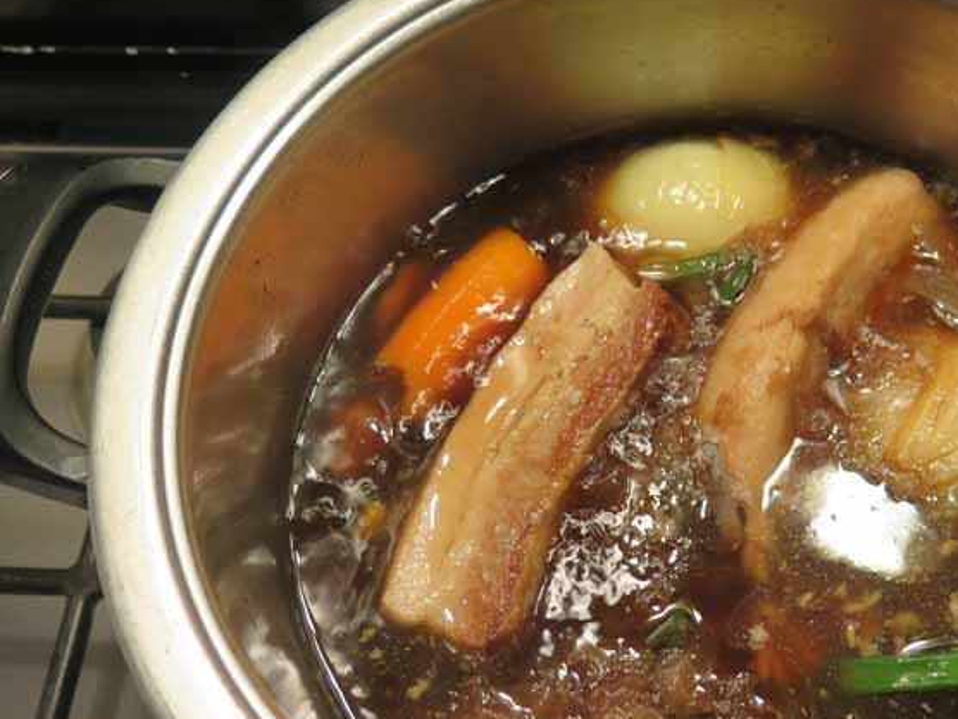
Tell me the distance from the viewpoint to the white onion located at <693, 193>. Tell me briefly.

487 millimetres or so.

How much distance lies between the pork belly slice located at <800, 335> and the white onion located at <693, 193>, point to point? Tell me briefly.

Looks like 66 millimetres.

What is the distance between the camera and the carrot piece located at <462, 319>? Tell me briefly.

About 471 millimetres from the camera.

